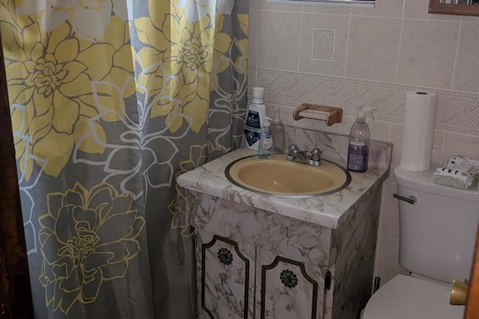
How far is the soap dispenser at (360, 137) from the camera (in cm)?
189.6
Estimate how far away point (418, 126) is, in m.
1.755
